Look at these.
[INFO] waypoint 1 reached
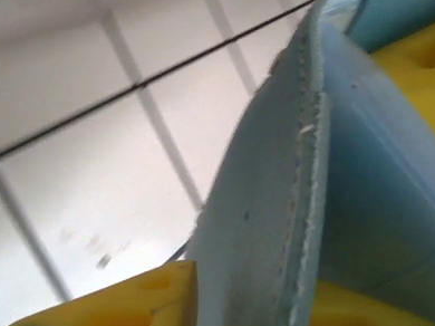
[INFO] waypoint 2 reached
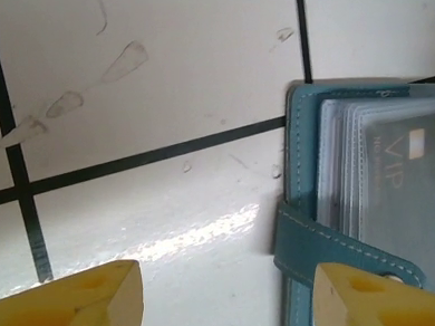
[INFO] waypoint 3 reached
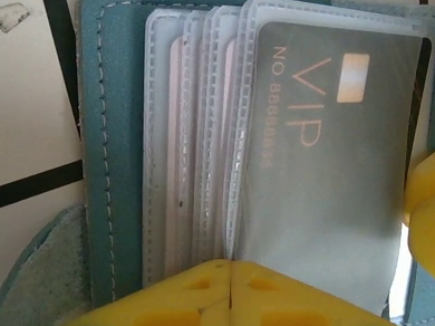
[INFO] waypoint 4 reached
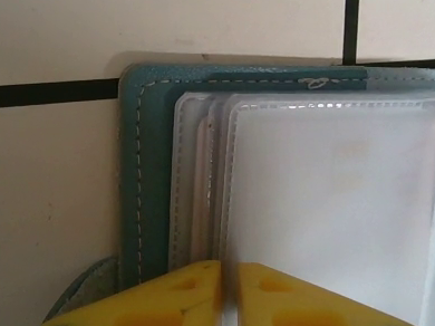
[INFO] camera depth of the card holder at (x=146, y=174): 89 millimeters
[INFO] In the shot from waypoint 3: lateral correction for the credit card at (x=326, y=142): 22 millimeters to the right
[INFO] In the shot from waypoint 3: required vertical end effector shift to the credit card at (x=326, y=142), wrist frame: 24 millimeters up
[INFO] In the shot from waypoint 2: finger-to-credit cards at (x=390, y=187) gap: 96 millimeters
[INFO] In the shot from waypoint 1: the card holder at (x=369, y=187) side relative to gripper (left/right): right
